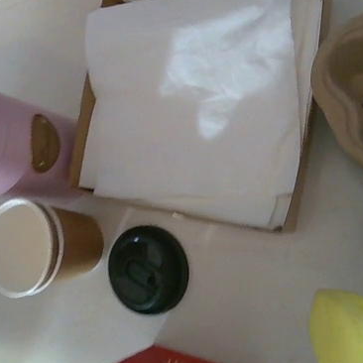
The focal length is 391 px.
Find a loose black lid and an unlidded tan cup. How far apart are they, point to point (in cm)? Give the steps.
Loose black lid: at (149, 269), depth ≈ 37.4 cm
Unlidded tan cup: at (43, 247), depth ≈ 34.1 cm
Gap in the image plane ≈ 9.8 cm
Depth gap = 37.4 - 34.1 = 3.3 cm
Total distance = √(gap in the image plane² + depth gap²) = √(9.8² + 3.3²) = 10.3 cm
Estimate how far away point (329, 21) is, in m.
0.314
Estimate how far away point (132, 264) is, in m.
0.385
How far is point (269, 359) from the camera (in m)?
0.327
